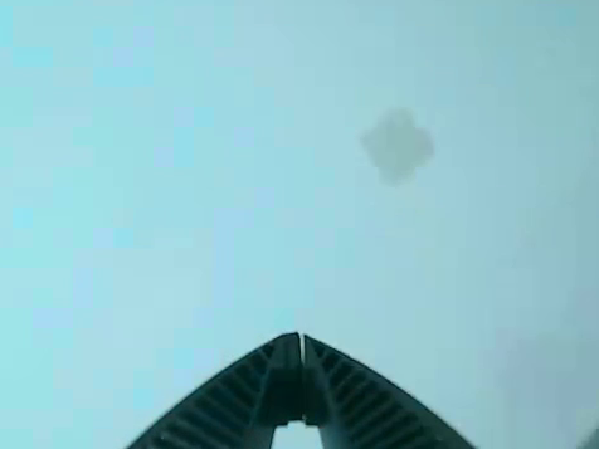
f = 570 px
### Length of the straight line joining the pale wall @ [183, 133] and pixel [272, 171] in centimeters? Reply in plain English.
I get 8.3 centimetres.

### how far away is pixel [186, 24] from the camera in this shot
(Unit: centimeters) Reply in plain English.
Roughly 50.9 centimetres from the viewpoint.

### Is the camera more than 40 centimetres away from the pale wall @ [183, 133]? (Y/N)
Y.

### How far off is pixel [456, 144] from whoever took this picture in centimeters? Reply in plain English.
Looks like 52.9 centimetres.

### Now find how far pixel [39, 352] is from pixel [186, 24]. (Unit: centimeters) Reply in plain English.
approx 30.4 centimetres

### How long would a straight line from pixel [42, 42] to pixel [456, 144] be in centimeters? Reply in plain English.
I get 36.7 centimetres.

